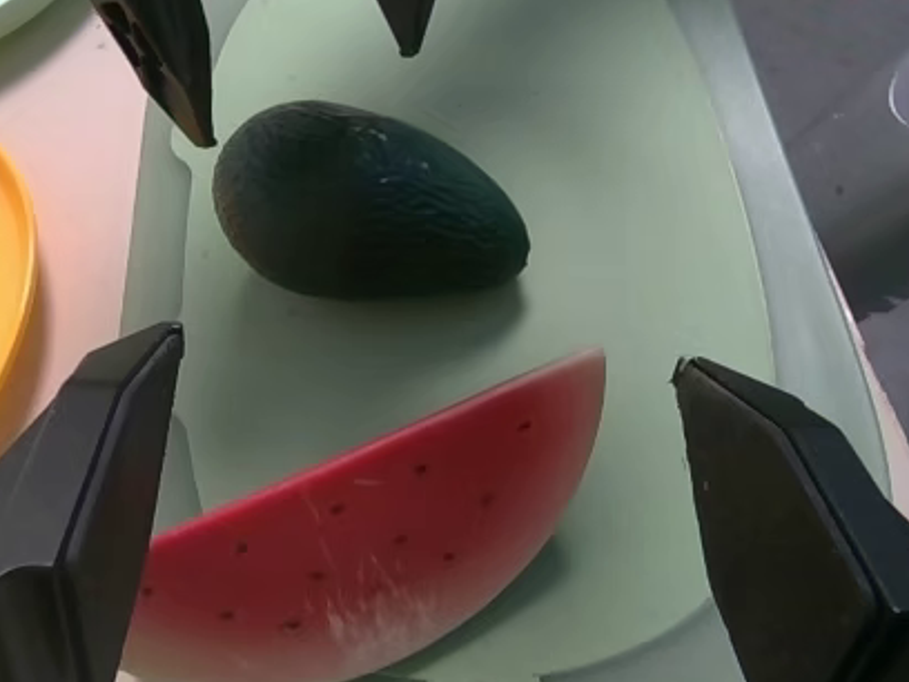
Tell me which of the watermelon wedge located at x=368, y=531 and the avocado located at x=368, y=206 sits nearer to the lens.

The watermelon wedge

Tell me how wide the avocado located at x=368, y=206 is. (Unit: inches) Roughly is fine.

2 in

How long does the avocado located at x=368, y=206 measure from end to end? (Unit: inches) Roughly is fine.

4 in

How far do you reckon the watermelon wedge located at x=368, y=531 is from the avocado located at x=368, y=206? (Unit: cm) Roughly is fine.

9 cm

